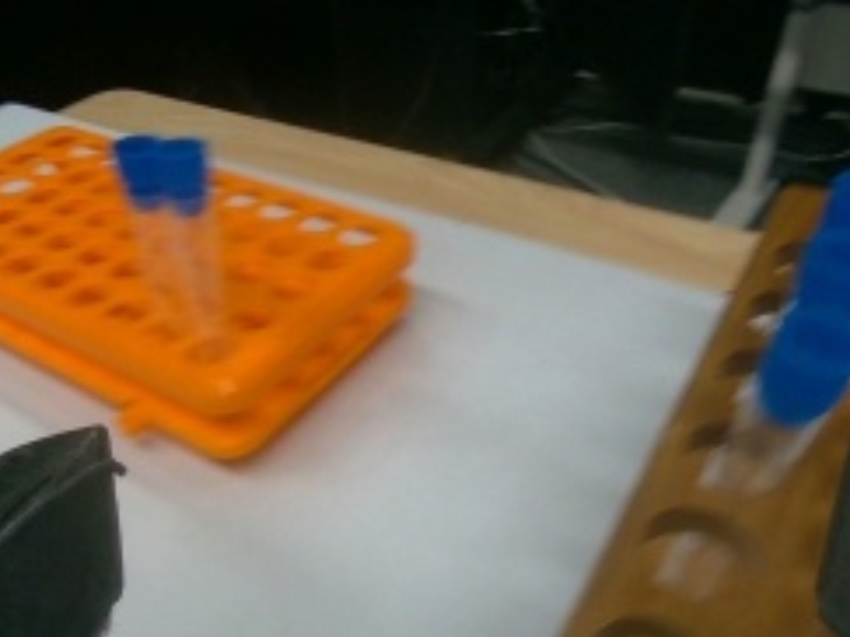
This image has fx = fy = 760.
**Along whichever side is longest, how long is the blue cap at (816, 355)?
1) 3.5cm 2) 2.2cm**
2)

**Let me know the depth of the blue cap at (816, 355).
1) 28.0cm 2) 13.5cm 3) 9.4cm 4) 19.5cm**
2)

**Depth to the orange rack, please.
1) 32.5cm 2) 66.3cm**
1)

